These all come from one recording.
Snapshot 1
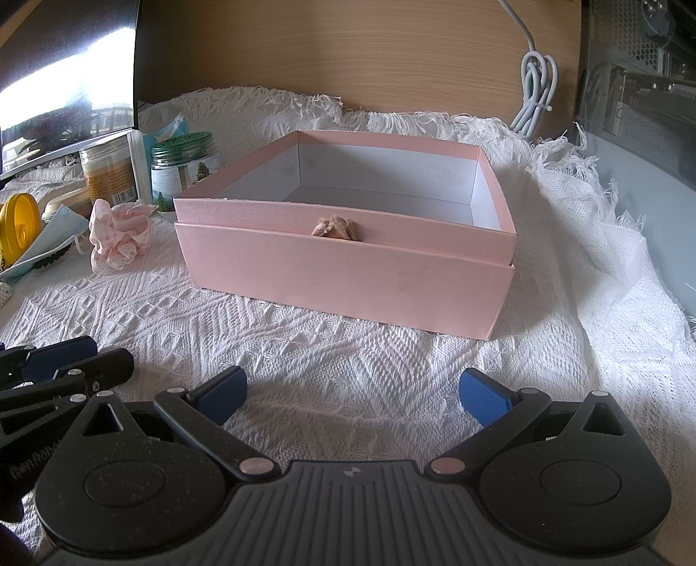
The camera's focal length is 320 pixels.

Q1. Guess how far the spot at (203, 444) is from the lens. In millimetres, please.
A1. 61 mm.

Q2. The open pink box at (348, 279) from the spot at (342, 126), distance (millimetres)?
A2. 285 mm.

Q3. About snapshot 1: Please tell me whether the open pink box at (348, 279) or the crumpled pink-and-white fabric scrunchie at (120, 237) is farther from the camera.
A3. The crumpled pink-and-white fabric scrunchie.

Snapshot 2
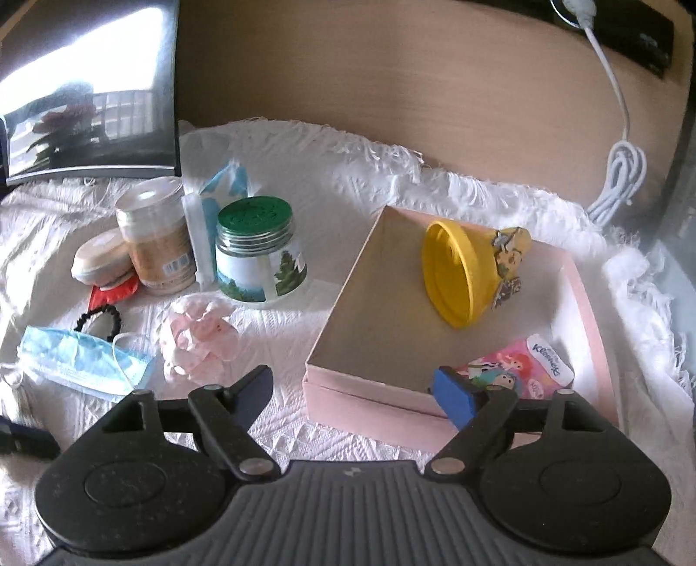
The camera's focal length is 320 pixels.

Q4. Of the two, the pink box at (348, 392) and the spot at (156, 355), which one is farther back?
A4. The spot at (156, 355).

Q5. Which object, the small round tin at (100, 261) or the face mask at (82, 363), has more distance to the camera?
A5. The small round tin.

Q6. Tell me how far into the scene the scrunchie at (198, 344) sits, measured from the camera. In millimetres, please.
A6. 199 mm.

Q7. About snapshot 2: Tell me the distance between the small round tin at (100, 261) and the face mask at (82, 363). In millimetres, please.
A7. 116 mm.

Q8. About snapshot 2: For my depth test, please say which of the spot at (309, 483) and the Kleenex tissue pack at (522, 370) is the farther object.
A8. The Kleenex tissue pack at (522, 370).

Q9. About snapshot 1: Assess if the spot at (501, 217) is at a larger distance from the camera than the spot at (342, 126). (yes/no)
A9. No.

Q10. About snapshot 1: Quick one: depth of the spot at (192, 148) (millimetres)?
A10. 258 mm.

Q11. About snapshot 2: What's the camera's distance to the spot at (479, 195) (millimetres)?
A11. 347 mm.

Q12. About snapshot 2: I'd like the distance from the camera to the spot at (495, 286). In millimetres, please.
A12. 244 mm.

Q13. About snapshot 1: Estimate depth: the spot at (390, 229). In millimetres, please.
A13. 150 mm.

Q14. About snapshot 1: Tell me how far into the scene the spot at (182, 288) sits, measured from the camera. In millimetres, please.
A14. 208 mm.

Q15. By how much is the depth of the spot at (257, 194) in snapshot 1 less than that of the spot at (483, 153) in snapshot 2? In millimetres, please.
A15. 70 mm.

